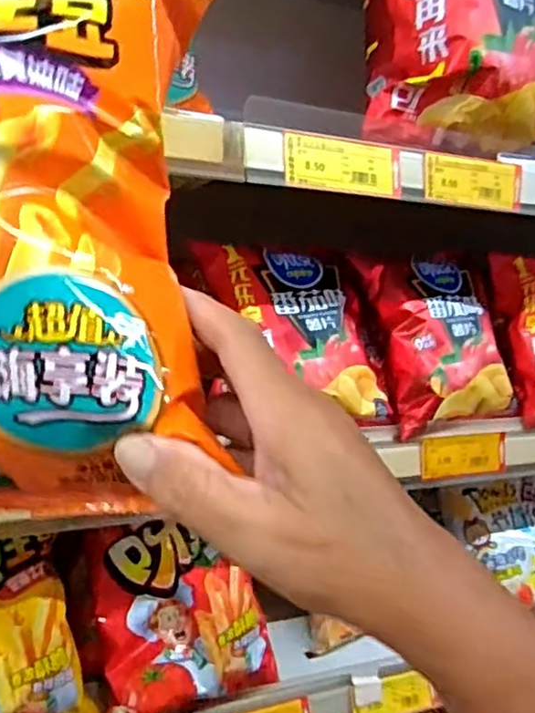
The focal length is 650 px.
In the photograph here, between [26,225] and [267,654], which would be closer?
[26,225]

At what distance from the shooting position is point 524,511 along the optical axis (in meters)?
0.744

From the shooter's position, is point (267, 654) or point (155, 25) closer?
point (155, 25)

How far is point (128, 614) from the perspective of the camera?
21.99 inches

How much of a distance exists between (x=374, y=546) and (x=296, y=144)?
33.4cm

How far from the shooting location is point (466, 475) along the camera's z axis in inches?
23.88

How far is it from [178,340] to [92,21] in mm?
122

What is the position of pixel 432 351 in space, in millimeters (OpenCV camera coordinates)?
(154, -5, 601)

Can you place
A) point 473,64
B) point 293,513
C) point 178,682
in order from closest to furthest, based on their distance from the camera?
point 293,513, point 473,64, point 178,682

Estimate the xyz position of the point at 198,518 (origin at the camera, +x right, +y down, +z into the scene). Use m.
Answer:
(-0.024, 0.056, 0.225)

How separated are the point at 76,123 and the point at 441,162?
0.357 meters

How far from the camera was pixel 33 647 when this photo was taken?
0.517 meters

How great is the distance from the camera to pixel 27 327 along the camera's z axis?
224 millimetres

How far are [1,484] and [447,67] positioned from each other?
44.1cm

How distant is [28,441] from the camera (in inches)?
9.36

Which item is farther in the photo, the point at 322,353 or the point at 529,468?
the point at 529,468

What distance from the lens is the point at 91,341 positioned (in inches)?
9.05

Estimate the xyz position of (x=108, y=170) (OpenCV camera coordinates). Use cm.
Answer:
(-6.0, -7.1, 25.0)

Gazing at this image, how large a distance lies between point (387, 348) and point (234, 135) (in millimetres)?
254

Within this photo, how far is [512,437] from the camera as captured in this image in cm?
63.9

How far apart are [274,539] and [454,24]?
17.29 inches

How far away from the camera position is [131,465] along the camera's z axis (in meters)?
0.238

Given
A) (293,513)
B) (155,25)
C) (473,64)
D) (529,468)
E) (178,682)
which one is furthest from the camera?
(529,468)
